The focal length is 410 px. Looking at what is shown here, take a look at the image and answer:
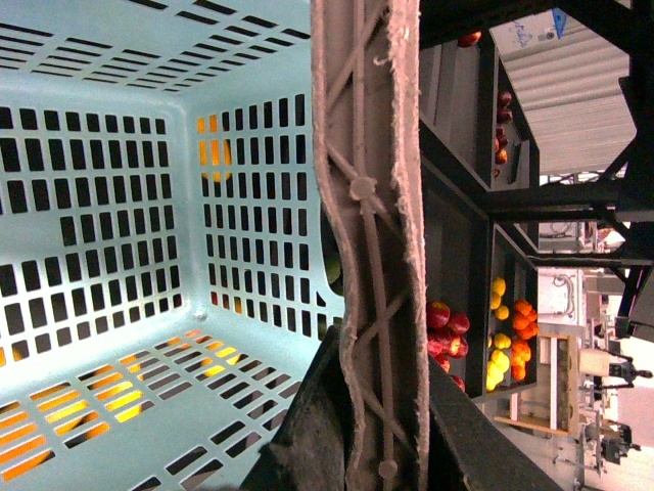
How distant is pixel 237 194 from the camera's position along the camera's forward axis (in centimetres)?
32.8

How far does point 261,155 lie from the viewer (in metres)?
0.306

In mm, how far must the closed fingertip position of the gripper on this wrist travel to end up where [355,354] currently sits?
31

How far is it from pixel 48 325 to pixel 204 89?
20.2 cm

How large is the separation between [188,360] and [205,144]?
0.572ft

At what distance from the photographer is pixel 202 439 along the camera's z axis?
0.805ft

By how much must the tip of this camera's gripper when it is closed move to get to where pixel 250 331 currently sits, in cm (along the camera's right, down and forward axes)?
(-7.3, 4.8, 24.4)

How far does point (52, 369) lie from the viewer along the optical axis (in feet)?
0.932

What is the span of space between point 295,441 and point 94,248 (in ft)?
0.949

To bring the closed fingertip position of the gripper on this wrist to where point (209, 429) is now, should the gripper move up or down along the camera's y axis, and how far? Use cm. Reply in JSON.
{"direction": "down", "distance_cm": 9.1}

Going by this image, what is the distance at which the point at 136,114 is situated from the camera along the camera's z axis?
31.0 cm

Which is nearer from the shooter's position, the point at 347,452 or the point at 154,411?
the point at 347,452

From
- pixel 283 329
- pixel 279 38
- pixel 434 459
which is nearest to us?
pixel 434 459

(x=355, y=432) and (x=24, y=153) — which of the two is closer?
(x=355, y=432)

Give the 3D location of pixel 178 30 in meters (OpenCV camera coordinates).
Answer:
(-0.078, -0.115, 0.212)

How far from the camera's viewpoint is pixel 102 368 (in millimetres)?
302

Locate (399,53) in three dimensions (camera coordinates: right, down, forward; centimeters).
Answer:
(1.2, -3.2, 6.7)

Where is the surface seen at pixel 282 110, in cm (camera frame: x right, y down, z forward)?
(-3.1, -9.9, 28.9)

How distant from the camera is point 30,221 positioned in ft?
0.868

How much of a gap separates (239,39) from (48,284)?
20.7 centimetres

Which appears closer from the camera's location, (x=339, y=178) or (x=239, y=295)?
(x=339, y=178)

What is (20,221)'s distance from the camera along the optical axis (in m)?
0.260

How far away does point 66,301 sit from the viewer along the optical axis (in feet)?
0.943

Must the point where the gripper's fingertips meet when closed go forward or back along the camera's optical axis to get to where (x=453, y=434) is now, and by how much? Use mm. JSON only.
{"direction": "back", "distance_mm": 36}

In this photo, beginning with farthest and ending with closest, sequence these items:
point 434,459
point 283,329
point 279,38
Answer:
point 283,329 > point 279,38 > point 434,459

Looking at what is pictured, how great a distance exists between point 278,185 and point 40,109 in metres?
0.160
